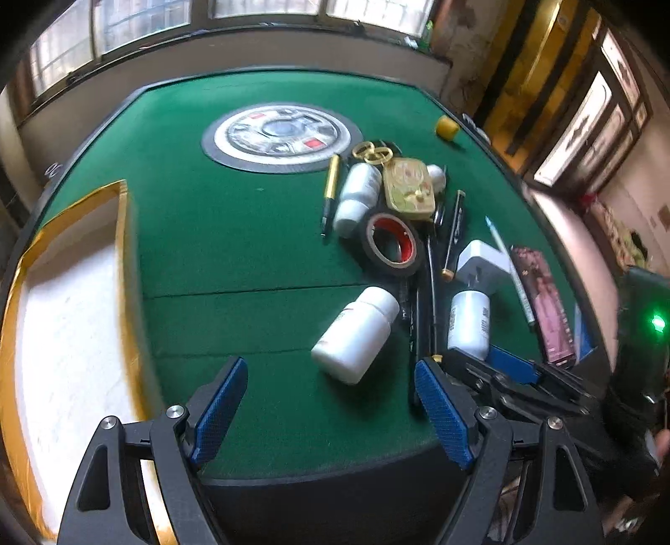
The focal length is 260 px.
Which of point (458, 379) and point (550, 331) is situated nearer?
point (458, 379)

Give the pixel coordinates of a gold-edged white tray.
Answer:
(67, 336)

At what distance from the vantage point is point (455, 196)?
0.281 meters

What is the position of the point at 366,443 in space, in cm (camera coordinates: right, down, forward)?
(2.2, 9.8, 14.1)

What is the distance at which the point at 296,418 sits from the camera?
144mm

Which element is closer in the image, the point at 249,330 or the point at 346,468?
the point at 346,468

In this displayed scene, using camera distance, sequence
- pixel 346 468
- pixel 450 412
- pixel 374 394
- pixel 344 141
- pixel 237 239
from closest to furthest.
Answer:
pixel 450 412
pixel 346 468
pixel 374 394
pixel 237 239
pixel 344 141

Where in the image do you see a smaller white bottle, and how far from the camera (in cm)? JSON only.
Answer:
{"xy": [356, 336], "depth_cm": 15.4}

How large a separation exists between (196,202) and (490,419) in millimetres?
268

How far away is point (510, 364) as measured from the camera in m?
0.153

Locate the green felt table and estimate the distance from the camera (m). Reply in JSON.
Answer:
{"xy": [235, 235], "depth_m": 0.204}

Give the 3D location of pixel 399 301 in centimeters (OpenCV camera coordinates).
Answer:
(5.4, 1.1, 19.7)

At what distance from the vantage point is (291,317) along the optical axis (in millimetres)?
178

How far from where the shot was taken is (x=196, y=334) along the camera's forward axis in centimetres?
16.0

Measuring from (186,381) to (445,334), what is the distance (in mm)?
191

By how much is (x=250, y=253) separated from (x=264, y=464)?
6.05 inches

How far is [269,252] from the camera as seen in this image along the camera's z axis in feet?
0.661

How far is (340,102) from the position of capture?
0.382 m

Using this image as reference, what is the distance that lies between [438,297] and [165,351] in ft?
0.692

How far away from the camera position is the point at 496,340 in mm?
196
